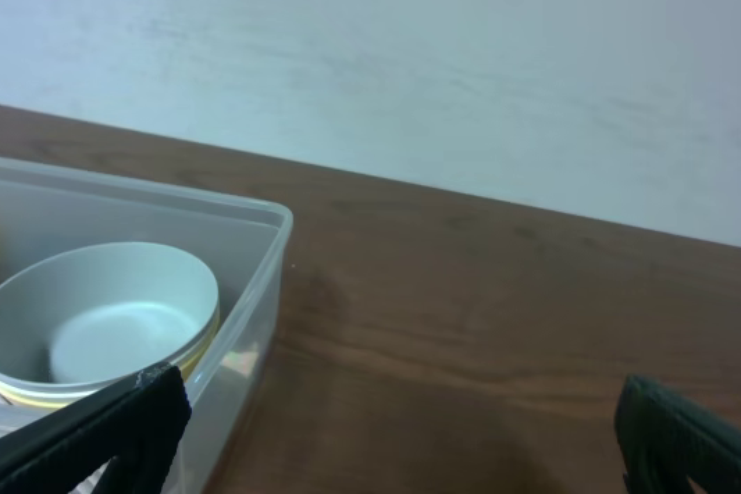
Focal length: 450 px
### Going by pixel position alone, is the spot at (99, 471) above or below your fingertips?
below

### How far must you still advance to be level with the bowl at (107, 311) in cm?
17.6 cm

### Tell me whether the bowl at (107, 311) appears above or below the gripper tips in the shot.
above

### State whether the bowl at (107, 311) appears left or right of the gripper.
left

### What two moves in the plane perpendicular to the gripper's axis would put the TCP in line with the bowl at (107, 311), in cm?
left 19.0 cm, down 9.2 cm

